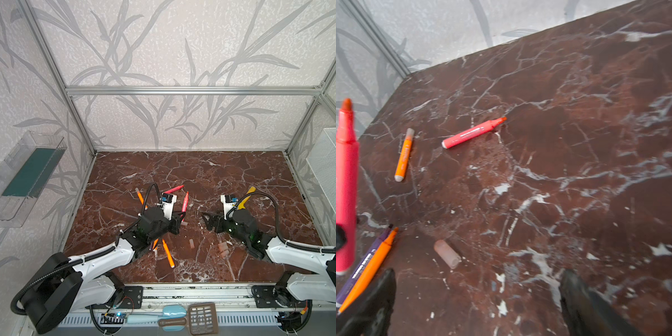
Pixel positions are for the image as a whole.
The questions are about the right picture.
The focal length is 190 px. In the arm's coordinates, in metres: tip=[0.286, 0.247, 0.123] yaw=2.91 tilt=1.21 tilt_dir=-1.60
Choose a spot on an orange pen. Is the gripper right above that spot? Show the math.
Orange pen: at (404, 154)
Going straight down, the gripper lands at: (532, 303)
Offset right in the image ≈ -0.214 m
Offset up in the image ≈ 0.255 m
Image right, in the arm's axes = (cos(yaw), sin(yaw)) = (cos(2.91), sin(2.91)) = (-0.973, 0.230)
Image up, in the arm's axes = (-sin(yaw), cos(yaw)) = (-0.230, -0.973)
Move = offset right × image right + offset up × image up = -0.214 × (-0.973, 0.230) + 0.255 × (-0.230, -0.973) = (0.150, -0.297) m
Goal = tip + move = (0.286, 0.247) + (0.150, -0.297) = (0.436, -0.050) m
Length of the move = √(0.150² + (-0.297)²) = 0.333 m
Lined up (within 0.02 m)? 0.333 ≥ 0.02, so no
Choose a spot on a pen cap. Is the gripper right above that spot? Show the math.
Pen cap: at (446, 253)
Going straight down, the gripper lands at: (532, 303)
Offset right in the image ≈ -0.091 m
Offset up in the image ≈ 0.052 m
Image right, in the arm's axes = (cos(yaw), sin(yaw)) = (cos(2.91), sin(2.91)) = (-0.973, 0.230)
Image up, in the arm's axes = (-sin(yaw), cos(yaw)) = (-0.230, -0.973)
Move = offset right × image right + offset up × image up = -0.091 × (-0.973, 0.230) + 0.052 × (-0.230, -0.973) = (0.077, -0.072) m
Goal = tip + move = (0.286, 0.247) + (0.077, -0.072) = (0.363, 0.175) m
Length of the move = √(0.077² + (-0.072)²) = 0.105 m
Lined up (within 0.02 m)? 0.105 ≥ 0.02, so no
